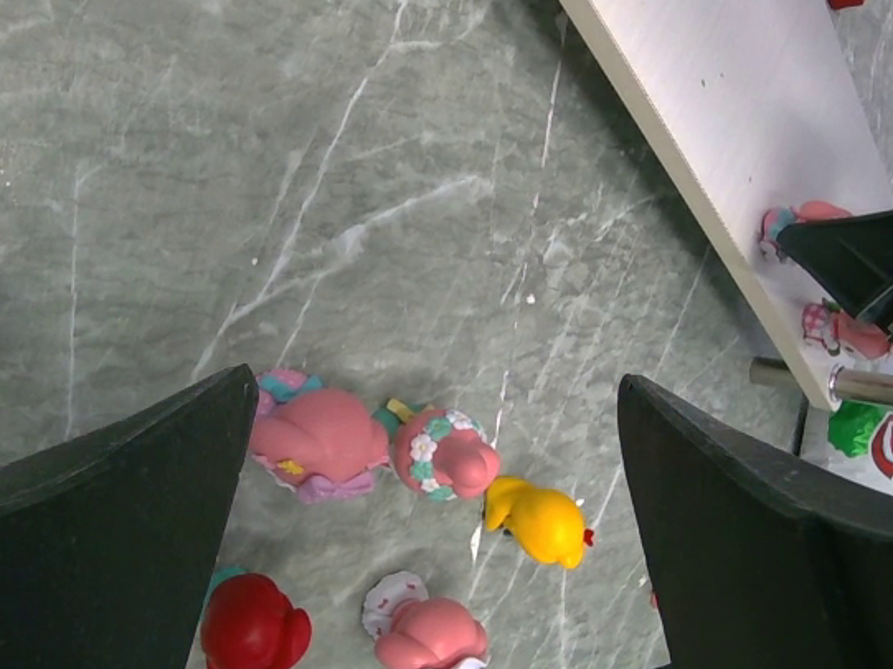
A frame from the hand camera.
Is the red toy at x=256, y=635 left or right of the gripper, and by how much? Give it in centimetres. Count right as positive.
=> -6.7
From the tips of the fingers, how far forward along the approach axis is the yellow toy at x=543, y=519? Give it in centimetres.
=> 4.8
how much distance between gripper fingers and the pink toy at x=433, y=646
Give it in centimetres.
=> 19.0
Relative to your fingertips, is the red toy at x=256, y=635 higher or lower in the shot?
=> lower
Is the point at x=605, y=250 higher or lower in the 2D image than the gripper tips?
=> higher
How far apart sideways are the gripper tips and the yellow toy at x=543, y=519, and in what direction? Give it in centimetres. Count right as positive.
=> 5.0
